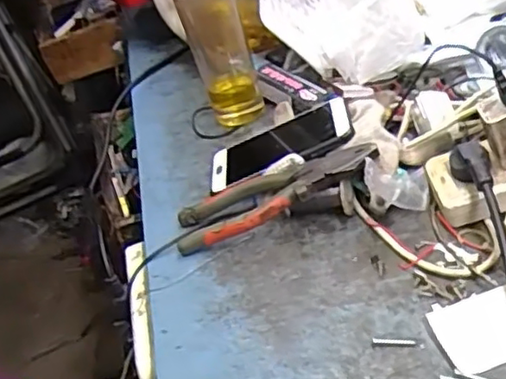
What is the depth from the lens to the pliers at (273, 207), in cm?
58.5
